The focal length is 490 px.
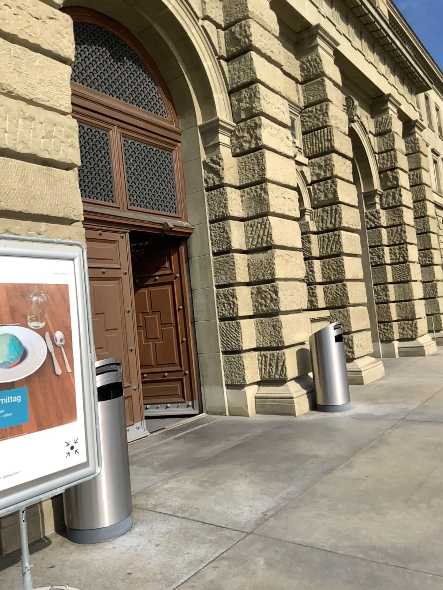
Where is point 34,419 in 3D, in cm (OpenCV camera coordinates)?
(-100, 70, 263)

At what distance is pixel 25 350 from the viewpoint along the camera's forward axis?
2.60m

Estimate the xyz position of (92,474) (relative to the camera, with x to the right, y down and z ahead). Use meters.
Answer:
(-0.77, 1.11, 2.93)

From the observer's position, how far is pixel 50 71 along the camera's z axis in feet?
14.5

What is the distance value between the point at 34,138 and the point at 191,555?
344cm

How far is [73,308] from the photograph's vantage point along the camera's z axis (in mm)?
2885

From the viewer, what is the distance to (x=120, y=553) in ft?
10.3

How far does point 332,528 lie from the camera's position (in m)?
3.35

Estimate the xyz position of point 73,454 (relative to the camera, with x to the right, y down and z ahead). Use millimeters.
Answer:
(-839, 948, 2803)

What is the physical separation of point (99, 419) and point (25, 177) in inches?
87.2

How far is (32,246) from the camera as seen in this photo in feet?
9.04

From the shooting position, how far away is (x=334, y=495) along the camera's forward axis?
12.6 ft

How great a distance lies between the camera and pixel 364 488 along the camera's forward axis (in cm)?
386

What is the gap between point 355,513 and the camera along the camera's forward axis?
3.50 m
